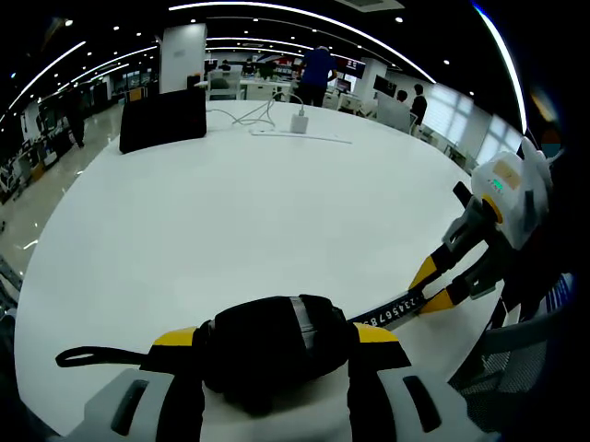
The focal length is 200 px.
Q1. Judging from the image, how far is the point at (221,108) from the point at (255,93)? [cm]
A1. I get 262.4 centimeters.

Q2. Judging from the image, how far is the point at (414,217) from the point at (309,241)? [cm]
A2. I get 23.2 centimeters.

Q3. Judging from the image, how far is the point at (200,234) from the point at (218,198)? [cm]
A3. I get 6.7 centimeters.

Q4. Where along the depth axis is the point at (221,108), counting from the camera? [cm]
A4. The depth is 65.4 centimeters.

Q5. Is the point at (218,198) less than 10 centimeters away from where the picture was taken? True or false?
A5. False

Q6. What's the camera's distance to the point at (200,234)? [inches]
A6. About 8.1 inches.

